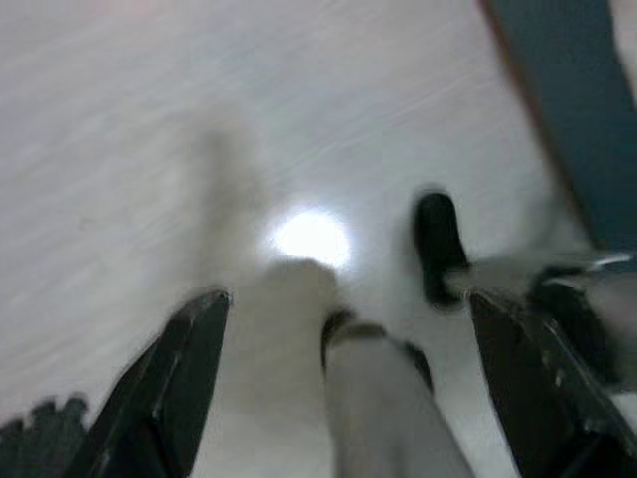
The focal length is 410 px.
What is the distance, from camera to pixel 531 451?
7.8 centimetres

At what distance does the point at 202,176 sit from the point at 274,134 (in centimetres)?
12.4

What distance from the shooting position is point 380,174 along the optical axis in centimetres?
63.2

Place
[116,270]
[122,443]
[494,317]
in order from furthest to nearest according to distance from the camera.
[116,270], [494,317], [122,443]

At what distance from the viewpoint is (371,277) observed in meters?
0.64

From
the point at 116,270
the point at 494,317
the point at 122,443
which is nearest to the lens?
the point at 122,443

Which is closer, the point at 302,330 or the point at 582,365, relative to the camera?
the point at 582,365

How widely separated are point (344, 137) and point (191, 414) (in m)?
0.58

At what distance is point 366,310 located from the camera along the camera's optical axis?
2.078 feet

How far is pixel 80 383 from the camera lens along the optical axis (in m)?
0.60

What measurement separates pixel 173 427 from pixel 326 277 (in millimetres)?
557

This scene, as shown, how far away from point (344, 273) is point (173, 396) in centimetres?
56.2

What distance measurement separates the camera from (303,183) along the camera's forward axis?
62.0 centimetres

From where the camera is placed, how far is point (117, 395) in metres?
0.07

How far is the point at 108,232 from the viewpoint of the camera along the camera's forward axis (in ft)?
1.98

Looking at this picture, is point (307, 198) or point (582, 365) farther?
point (307, 198)

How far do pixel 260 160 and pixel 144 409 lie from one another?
567 mm

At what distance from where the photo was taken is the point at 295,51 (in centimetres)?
62.2

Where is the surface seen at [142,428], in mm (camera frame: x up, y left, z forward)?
(-31, 29, 66)

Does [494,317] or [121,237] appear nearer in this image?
[494,317]

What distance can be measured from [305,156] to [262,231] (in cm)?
13.1

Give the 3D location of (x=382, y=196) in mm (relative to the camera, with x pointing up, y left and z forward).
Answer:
(64, -96, 635)

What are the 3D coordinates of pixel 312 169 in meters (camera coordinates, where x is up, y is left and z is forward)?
(0.103, 0.014, 0.621)
